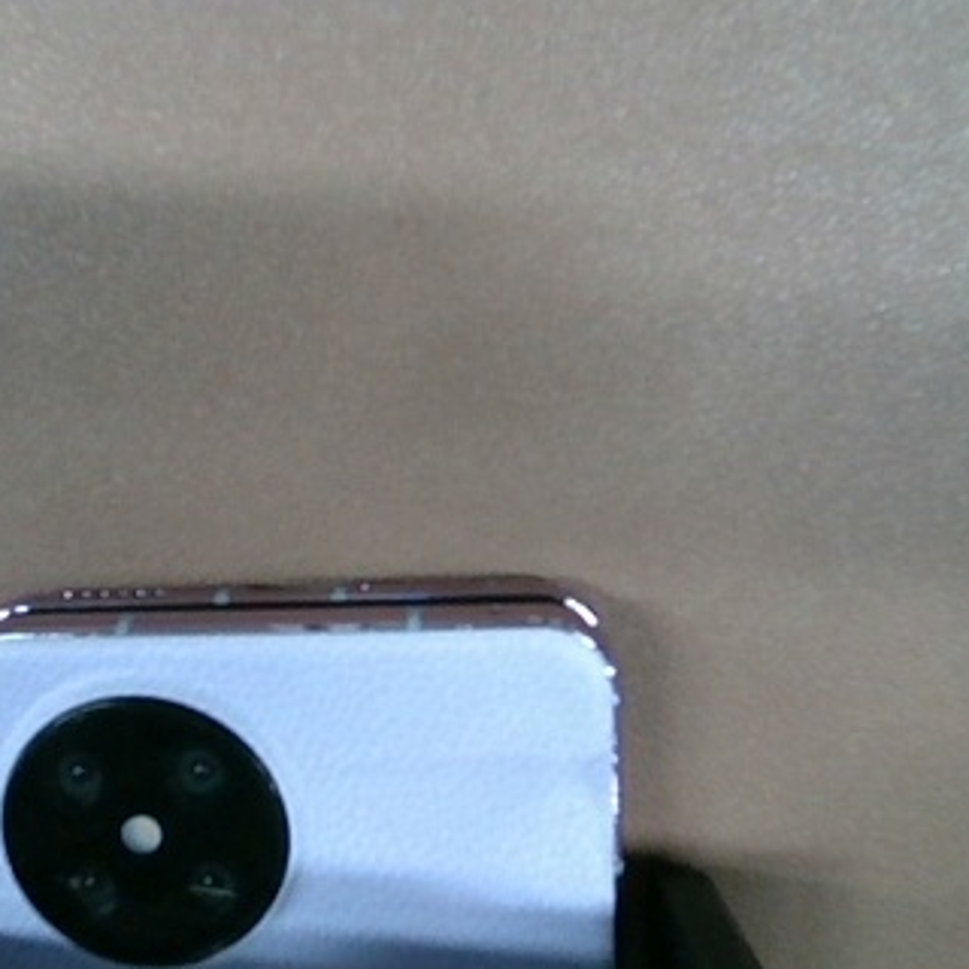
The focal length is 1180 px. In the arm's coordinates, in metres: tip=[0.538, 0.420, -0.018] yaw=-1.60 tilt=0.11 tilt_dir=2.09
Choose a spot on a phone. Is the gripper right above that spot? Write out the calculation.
Phone: at (292, 831)
Spot straight below the gripper: (305, 897)
Offset right in the picture ≈ 0.004 m
Offset up in the picture ≈ 0.027 m
Picture right, in the arm's axes = (cos(yaw), sin(yaw)) = (cos(-1.60), sin(-1.60)) = (-0.029, -1.000)
Picture up, in the arm's axes = (-sin(yaw), cos(yaw)) = (1.000, -0.029)
Move = offset right × picture right + offset up × picture up = 0.004 × (-0.029, -1.000) + 0.027 × (1.000, -0.029) = (0.027, -0.005) m
Goal = tip + move = (0.538, 0.420) + (0.027, -0.005) = (0.565, 0.415) m
Length of the move = √(0.027² + (-0.005)²) = 0.027 m
Lined up (within 0.02 m)? 0.027 ≥ 0.02, so no
